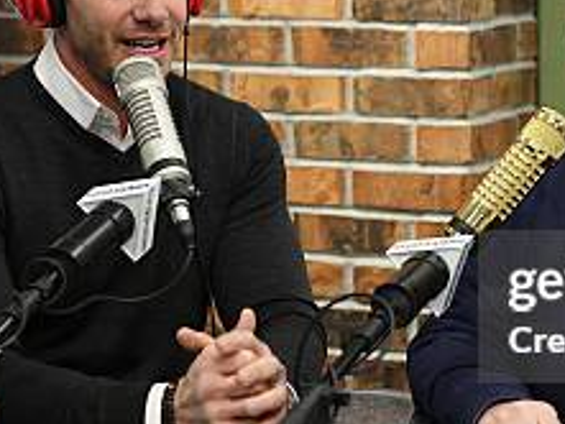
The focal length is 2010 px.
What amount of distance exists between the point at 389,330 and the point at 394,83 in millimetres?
1532

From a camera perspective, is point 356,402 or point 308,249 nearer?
point 356,402

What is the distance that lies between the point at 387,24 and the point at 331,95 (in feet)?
0.56

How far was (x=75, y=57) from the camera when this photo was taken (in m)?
2.61

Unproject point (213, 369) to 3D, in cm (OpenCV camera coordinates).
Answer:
(-8, 17, 220)

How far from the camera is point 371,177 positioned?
3525mm

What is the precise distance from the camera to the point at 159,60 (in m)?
2.55

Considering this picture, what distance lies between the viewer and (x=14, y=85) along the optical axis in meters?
2.63

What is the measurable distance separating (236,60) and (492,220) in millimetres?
1277

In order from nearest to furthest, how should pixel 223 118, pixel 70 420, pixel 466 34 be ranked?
pixel 70 420
pixel 223 118
pixel 466 34

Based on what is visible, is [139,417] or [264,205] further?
[264,205]

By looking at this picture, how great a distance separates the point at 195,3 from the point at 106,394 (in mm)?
612

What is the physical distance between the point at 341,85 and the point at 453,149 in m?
0.24

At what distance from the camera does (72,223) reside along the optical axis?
2.52 m

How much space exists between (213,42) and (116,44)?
1.09 metres

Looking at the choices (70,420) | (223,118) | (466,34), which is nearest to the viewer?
(70,420)

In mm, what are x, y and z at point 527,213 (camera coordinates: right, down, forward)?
(309, 2, 2518)

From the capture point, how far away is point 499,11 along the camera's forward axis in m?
3.51

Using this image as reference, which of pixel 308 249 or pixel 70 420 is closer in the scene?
pixel 70 420

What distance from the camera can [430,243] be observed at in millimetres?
2087

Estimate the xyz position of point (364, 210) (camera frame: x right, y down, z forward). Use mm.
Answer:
(145, -2, 3543)

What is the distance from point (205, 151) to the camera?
265cm

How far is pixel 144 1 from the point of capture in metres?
2.54
